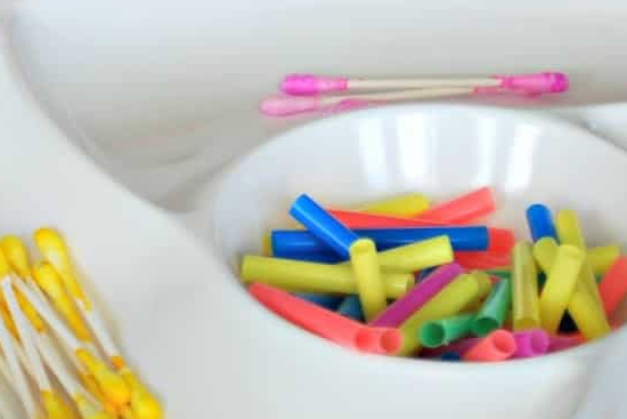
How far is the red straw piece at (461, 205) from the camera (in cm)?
63.1
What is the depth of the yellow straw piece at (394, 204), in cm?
63.1
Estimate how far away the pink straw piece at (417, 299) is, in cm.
57.4
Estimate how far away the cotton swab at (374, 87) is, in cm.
69.1
